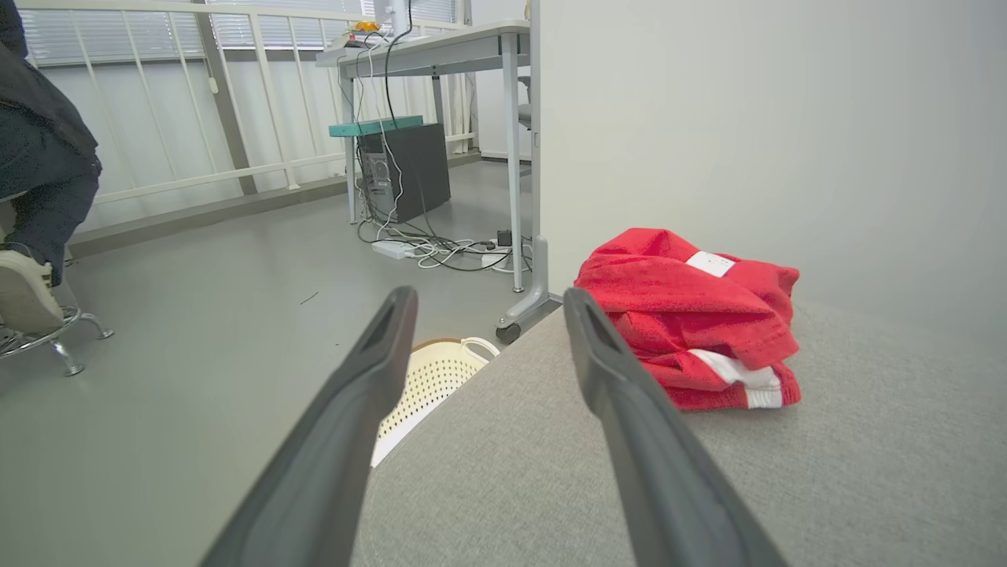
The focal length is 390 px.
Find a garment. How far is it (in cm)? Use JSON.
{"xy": [697, 308], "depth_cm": 26.2}
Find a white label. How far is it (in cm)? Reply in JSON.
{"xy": [714, 264], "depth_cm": 29.0}
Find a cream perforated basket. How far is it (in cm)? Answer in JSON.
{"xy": [445, 363], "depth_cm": 78.6}
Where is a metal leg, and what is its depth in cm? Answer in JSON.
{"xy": [75, 368], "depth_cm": 109.3}
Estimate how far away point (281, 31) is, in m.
2.150
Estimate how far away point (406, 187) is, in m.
1.895
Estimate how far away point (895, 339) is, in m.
0.351
